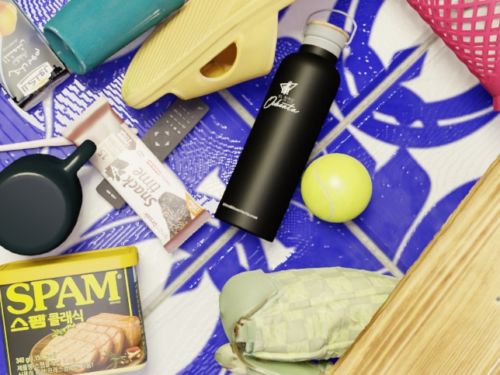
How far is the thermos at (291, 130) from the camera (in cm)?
68.2
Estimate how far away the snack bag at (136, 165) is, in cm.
68.5
